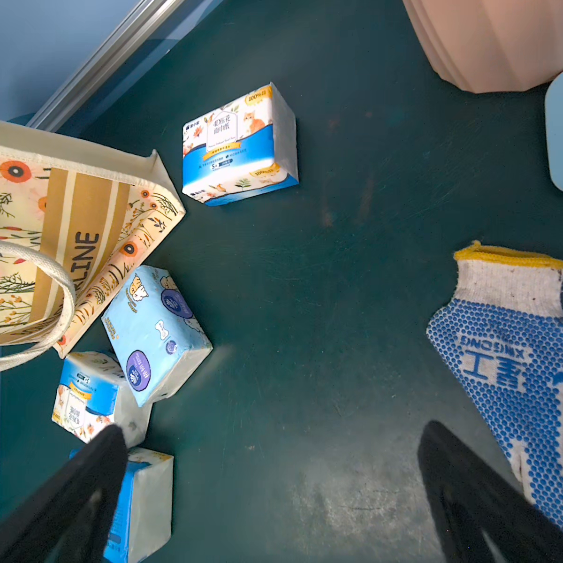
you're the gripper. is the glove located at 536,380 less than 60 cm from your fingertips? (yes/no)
Yes
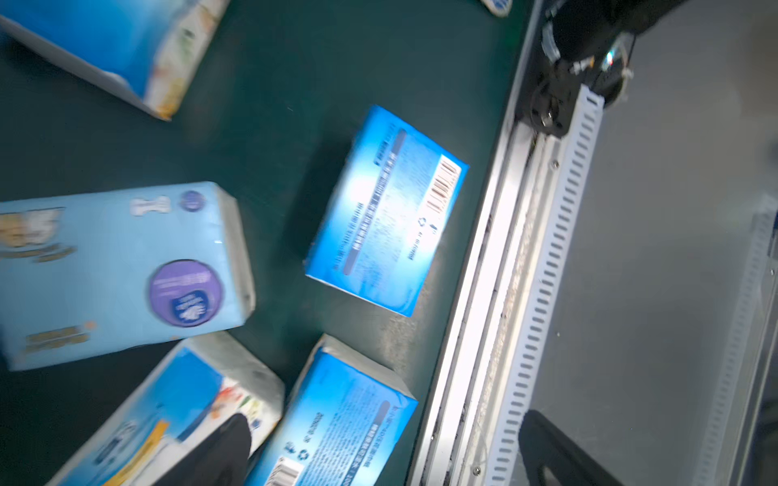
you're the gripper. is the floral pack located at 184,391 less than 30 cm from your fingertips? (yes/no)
Yes
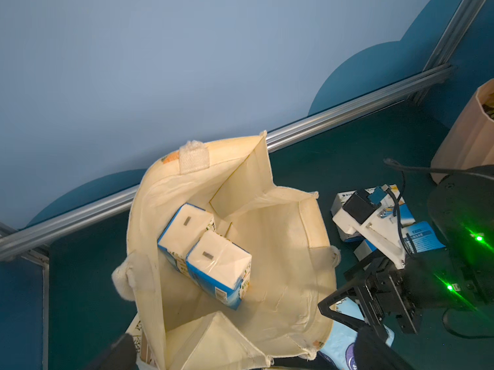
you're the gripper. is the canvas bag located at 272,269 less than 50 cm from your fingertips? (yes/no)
Yes
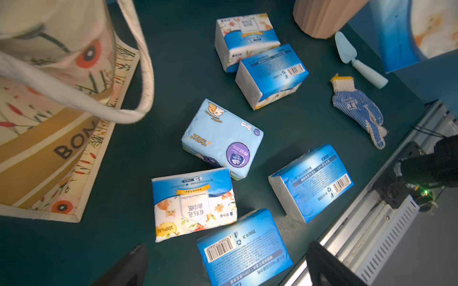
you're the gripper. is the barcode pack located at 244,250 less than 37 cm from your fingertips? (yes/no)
Yes
